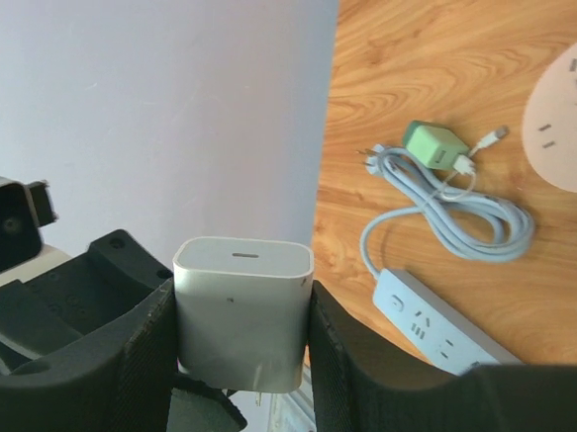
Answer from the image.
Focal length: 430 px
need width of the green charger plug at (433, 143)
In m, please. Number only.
0.053
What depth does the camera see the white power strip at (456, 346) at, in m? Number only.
0.346
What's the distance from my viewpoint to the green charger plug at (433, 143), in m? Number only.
0.365
